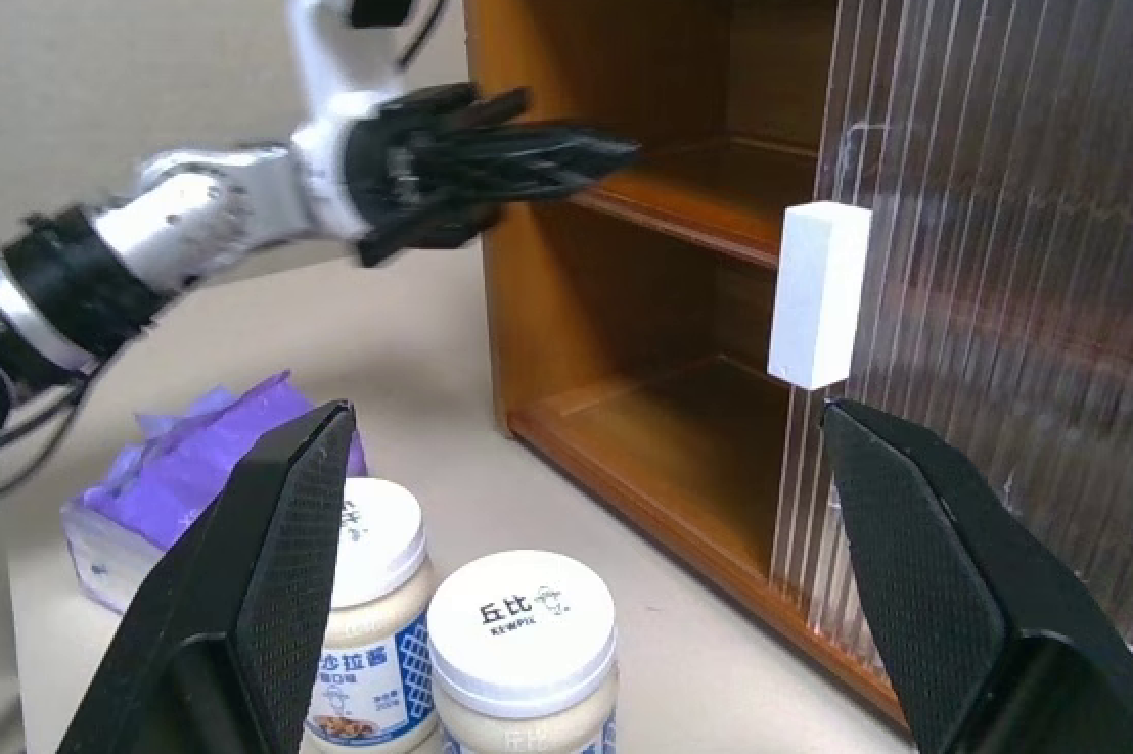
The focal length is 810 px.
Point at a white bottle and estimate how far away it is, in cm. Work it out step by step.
Location: (522, 622)
Opposite edges: (434, 672), (614, 663)
Size in the image = √((614 - 434)² + (672 - 663)²) = 180 px
Actual size ≈ 5.1 cm
Depth = focal length × actual size / size in the image = 810 × 5.1 / 180 = 22.9 cm
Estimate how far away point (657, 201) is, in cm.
34.7
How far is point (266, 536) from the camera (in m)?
0.078
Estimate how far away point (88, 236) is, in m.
0.330
